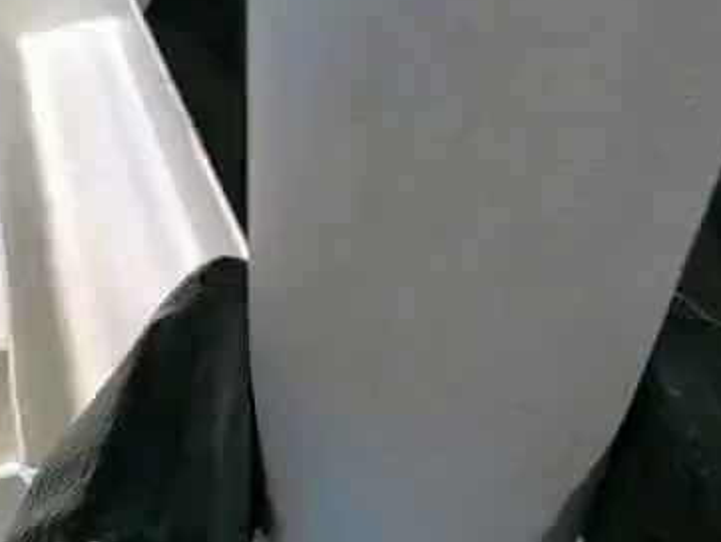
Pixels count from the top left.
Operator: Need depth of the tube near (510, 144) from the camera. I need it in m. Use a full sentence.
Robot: The tube near (510, 144) sits 0.050 m from the camera.
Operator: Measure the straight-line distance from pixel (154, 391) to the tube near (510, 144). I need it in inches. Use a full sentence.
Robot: Pixel (154, 391) and the tube near (510, 144) sit about 1.4 in from each other.
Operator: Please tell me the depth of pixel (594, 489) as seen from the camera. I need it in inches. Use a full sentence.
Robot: The distance from the camera to pixel (594, 489) is 3.0 in.
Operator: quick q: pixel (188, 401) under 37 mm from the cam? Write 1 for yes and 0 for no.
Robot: 0
